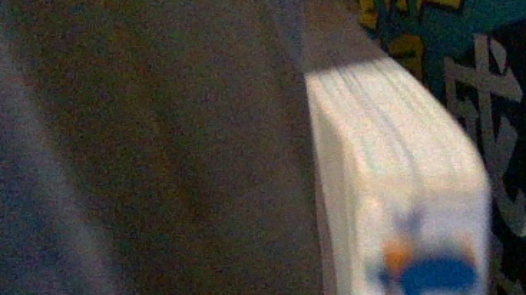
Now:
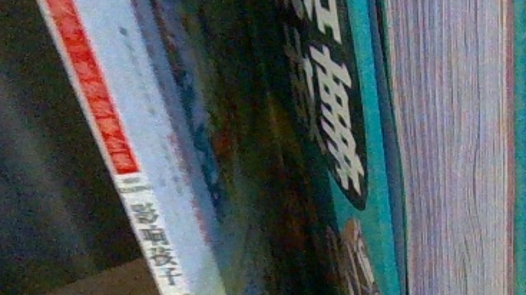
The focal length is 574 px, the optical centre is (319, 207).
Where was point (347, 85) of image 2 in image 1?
out of view
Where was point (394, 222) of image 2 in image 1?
out of view
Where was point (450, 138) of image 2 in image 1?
out of view
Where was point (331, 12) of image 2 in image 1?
out of view
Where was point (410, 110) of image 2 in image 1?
out of view
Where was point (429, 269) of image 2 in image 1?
out of view
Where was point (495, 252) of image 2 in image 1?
out of view
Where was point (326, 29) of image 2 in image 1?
out of view
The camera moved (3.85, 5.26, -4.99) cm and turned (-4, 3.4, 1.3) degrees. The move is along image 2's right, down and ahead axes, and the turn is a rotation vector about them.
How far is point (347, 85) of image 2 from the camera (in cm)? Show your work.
Match in image 1: out of view, so can't triangulate
Depth by eye ≈ 13.4 cm
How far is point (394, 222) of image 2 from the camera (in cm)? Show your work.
Match in image 1: out of view, so can't triangulate
Depth by eye ≈ 14.3 cm
